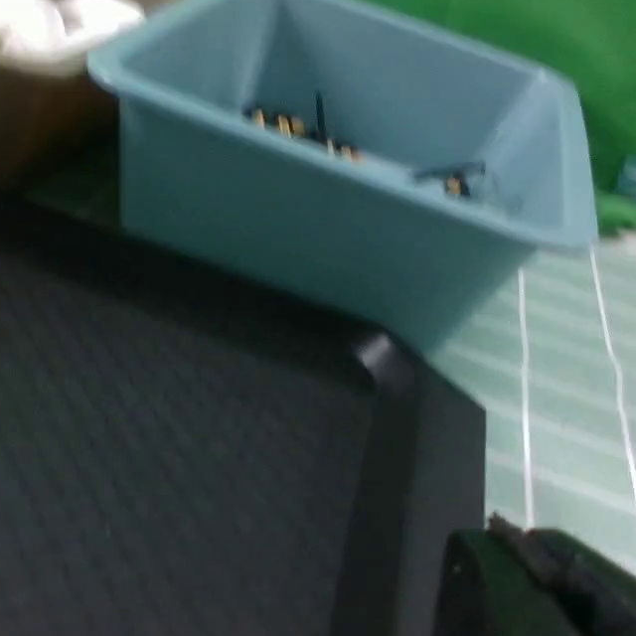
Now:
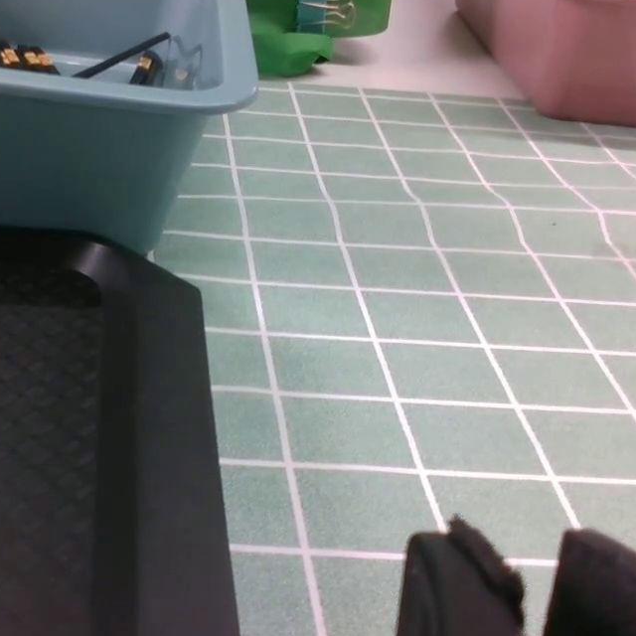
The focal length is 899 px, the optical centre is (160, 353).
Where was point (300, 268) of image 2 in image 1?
[573, 419]
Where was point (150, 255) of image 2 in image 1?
[431, 363]
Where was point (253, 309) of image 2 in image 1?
[521, 444]
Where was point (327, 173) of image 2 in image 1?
[616, 335]
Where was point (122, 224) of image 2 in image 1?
[413, 326]
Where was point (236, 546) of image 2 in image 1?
out of view
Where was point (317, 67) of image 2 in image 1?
[620, 231]
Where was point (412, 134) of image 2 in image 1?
out of view
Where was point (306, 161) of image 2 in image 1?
[596, 317]
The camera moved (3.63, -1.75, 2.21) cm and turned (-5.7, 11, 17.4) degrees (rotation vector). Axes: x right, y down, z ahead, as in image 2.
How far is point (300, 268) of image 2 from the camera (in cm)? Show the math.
Match in image 1: (573, 419)
Lens distortion: small
Corrected for the turn = (573, 419) rotated by (5.7, -11, -17.4) degrees = (370, 235)
Disparity in x = 370 − 300 = 70 px
Pixels from centre = 370 − 160 = 210 px
Depth = (focal length × move right − pixels from centre × move ahead) / disparity = (899 × 3.63 − 210 × 2.21) / 70 = (3263.37 − 464.1) / 70 = 2799.27 / 70 = 40.0 cm
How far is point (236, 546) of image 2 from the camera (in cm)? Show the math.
Match in image 1: out of view, so can't triangulate
Depth ≈ 28.2 cm
